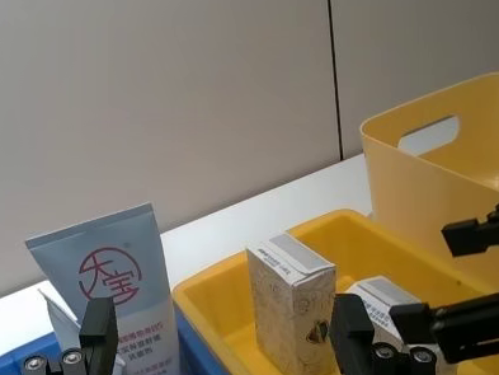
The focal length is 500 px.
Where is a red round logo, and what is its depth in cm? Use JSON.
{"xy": [108, 270], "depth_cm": 26.2}
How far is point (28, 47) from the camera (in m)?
0.453
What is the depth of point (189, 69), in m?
0.528
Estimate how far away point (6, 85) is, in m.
0.459
